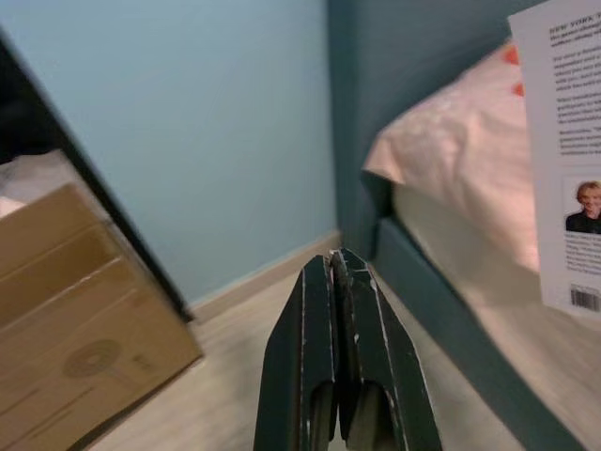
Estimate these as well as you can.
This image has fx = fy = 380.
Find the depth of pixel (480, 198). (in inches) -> 19.2 inches.
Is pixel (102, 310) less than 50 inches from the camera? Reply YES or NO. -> YES.
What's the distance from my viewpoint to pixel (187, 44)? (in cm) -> 50.9 centimeters.
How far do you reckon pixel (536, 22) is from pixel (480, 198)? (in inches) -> 10.8 inches.
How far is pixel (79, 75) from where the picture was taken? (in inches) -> 18.5 inches.
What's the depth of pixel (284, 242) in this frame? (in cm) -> 89.1 centimeters.
